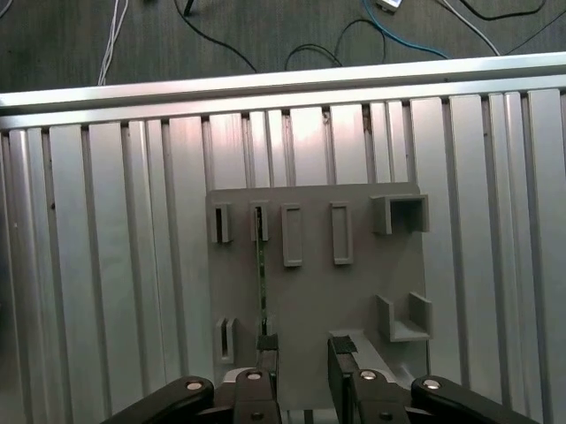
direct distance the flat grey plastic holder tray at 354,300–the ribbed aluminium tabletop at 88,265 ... 26.0 centimetres
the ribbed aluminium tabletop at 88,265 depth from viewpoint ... 34.0 centimetres
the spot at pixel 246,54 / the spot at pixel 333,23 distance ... 31.4 centimetres
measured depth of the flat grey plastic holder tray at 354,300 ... 33.6 centimetres
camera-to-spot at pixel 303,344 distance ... 33.7 centimetres
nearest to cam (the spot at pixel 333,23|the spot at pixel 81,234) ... The spot at pixel 81,234
